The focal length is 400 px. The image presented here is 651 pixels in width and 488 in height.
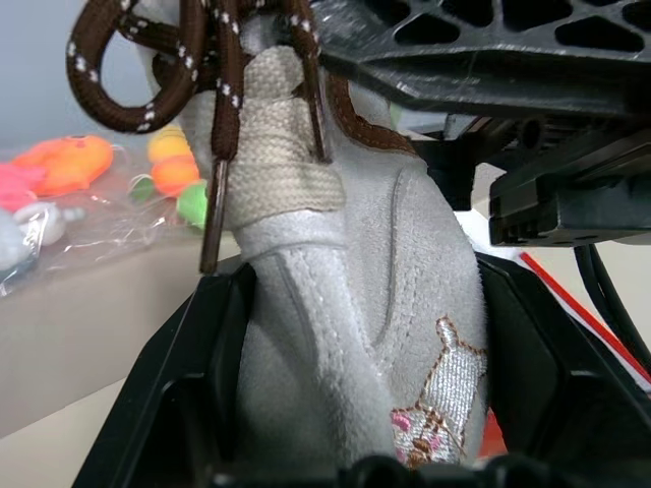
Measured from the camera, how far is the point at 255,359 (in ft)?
0.246

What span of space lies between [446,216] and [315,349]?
4.3 cm

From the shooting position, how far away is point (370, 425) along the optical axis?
2.58 inches

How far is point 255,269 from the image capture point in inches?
2.93

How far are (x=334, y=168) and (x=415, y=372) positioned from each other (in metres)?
0.041

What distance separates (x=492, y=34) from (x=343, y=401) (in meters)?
0.065

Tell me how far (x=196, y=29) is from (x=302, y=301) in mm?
47

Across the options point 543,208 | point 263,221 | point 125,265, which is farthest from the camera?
point 125,265

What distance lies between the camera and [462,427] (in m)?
0.071

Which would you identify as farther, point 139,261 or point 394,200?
point 139,261

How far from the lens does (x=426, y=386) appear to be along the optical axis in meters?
0.073

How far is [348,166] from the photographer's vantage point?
8.1cm

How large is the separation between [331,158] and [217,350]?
0.040 m

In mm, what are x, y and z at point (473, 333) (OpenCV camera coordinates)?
(29, 18, 79)

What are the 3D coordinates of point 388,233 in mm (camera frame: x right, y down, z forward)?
(13, -2, 83)

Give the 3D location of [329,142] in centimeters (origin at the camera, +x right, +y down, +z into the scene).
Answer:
(0.1, -1.9, 7.4)

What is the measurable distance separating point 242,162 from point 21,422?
282 millimetres

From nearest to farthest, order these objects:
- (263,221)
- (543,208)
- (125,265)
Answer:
(263,221) → (543,208) → (125,265)

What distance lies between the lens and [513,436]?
0.073 meters

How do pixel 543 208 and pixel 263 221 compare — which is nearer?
pixel 263 221

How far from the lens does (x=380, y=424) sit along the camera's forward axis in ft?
0.218

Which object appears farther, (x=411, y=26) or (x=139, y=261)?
(x=139, y=261)

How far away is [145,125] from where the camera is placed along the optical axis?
62 mm
